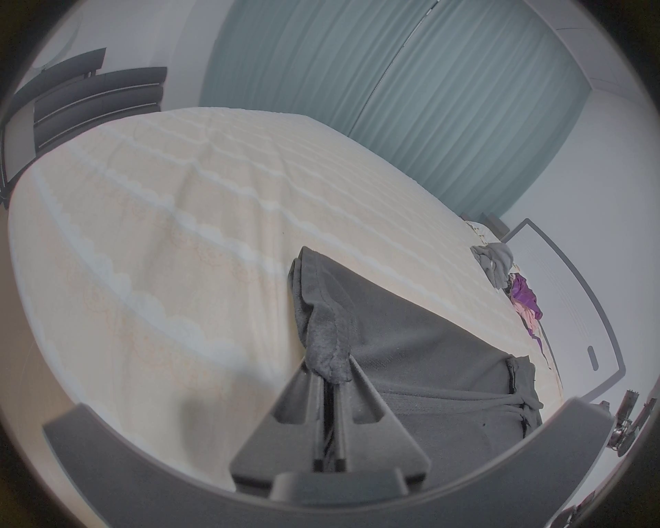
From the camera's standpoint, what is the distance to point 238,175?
0.656 ft

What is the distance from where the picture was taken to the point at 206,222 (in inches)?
5.38

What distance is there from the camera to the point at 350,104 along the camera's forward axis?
1.120 m

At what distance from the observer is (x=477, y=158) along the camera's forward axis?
3.687 ft

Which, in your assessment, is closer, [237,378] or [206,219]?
[237,378]

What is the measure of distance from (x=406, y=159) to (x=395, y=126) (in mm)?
295

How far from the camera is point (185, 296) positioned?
3.77 inches

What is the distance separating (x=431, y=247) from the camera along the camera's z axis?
0.357 metres

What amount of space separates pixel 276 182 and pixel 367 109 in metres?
1.483

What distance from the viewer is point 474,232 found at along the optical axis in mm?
1148

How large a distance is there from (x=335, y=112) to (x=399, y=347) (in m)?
1.673

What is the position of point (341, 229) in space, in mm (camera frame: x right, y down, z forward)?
(15, -45, 228)

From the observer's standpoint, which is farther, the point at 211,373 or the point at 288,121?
the point at 288,121

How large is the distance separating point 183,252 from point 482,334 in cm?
43.3

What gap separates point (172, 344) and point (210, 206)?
128 mm

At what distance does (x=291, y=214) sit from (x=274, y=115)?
2.362 feet

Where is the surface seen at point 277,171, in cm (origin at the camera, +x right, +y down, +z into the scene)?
(-7.9, -14.3, 24.9)

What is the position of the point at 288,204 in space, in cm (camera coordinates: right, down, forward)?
(-4.9, -7.3, 20.9)

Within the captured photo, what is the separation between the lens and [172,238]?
0.111m

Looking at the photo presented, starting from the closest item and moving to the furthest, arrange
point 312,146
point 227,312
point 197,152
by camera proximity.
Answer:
point 227,312, point 197,152, point 312,146

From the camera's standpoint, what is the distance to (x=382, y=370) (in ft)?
0.426

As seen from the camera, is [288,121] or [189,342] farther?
[288,121]

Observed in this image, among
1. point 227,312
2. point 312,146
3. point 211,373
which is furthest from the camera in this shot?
point 312,146
